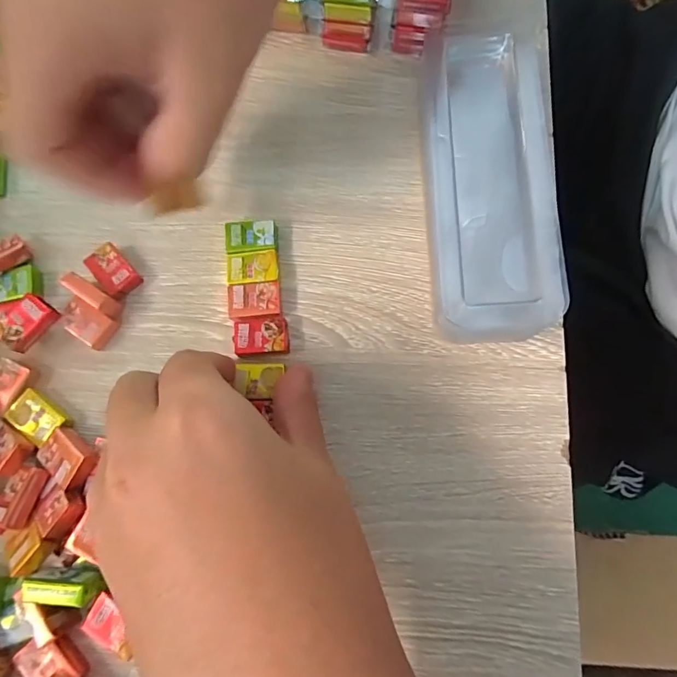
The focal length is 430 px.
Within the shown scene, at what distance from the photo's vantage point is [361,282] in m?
0.219

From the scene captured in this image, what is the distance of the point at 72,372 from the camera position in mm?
215

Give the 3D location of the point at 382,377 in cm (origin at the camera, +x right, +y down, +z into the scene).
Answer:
(2.1, 1.9, 20.8)

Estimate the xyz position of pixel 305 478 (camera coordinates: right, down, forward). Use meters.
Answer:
(-0.010, 0.042, 0.129)

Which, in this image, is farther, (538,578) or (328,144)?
(328,144)

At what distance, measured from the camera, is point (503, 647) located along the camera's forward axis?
18.1cm

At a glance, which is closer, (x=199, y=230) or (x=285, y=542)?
(x=285, y=542)

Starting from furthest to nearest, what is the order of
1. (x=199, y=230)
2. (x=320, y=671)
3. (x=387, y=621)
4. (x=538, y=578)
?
(x=199, y=230) > (x=538, y=578) > (x=387, y=621) > (x=320, y=671)

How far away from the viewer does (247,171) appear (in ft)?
0.769

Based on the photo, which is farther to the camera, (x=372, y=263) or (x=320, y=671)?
(x=372, y=263)

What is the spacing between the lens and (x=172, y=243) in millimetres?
229

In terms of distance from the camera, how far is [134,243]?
9.03 inches

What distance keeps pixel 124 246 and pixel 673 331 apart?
0.384 m

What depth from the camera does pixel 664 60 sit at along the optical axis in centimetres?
39.9

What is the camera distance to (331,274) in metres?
0.220

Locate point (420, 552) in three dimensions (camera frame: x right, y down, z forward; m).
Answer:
(0.036, 0.095, 0.191)

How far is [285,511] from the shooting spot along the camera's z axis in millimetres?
121

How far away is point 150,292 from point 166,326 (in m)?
0.021

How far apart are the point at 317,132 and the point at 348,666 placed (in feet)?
0.776

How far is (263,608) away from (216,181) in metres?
0.207

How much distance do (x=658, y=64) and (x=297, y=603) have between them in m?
0.533

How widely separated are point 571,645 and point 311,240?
0.215 metres

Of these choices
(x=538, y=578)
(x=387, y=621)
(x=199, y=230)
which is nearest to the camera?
(x=387, y=621)
